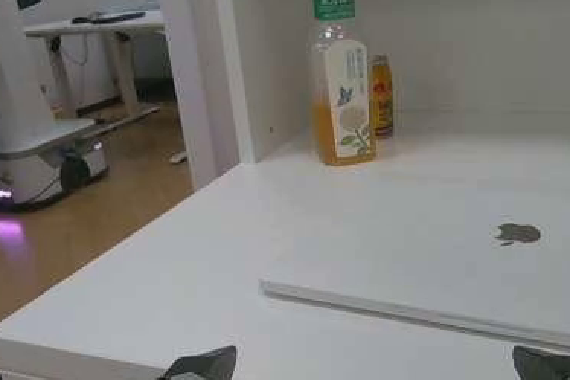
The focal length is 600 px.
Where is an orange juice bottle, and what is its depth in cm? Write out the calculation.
Position in the image: (337, 55)
Endpoints: (312, 63), (368, 58)
Size in pixels = sqrt((368 - 312)^2 + (63 - 58)^2) = 56 px
True size: about 5.6 cm
Depth = focal length * true size / size in pixels = 600 * 5.6 / 56 = 60.0 cm
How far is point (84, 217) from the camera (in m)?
2.624
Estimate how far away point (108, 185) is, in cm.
300.7
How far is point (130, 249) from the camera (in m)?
0.478
